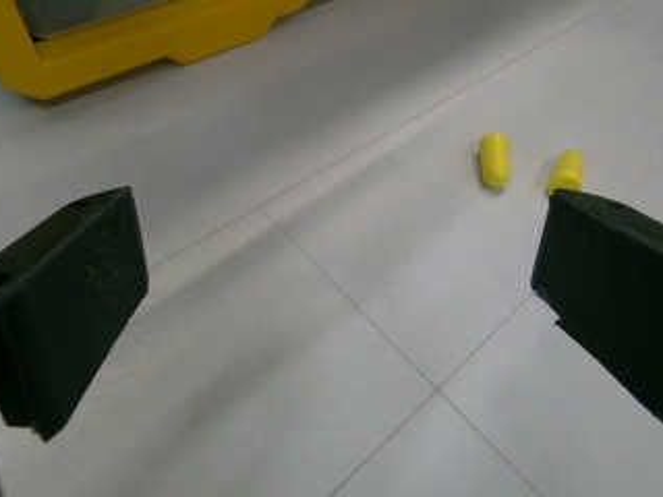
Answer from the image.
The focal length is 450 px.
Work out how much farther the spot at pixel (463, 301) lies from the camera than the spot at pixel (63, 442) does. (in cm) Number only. 4.4
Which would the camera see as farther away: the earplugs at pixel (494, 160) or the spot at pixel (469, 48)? spot at pixel (469, 48)
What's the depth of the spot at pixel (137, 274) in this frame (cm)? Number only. 9.0
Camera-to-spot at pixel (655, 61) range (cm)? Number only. 27.6
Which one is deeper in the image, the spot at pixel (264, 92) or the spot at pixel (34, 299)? spot at pixel (264, 92)
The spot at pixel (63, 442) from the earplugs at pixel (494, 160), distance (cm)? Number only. 18.4
